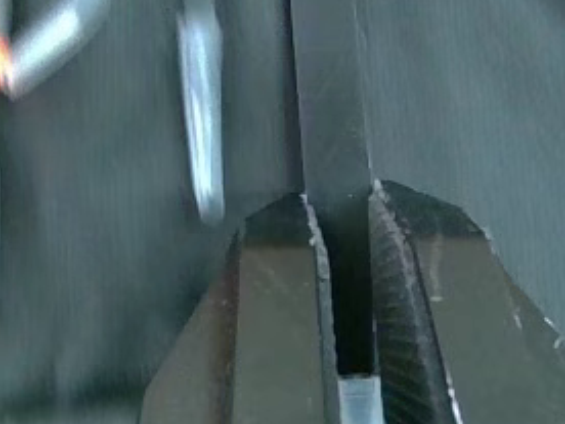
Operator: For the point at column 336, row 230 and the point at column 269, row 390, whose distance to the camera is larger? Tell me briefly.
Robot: It's the point at column 336, row 230.
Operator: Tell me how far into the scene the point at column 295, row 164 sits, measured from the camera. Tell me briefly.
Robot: It's about 4.2 inches away.
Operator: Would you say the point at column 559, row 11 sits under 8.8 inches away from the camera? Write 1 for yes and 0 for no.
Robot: 1
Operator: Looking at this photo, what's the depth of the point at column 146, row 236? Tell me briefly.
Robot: That's 4.1 inches.
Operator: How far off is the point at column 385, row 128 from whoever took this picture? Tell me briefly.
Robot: It's about 4.4 inches away.
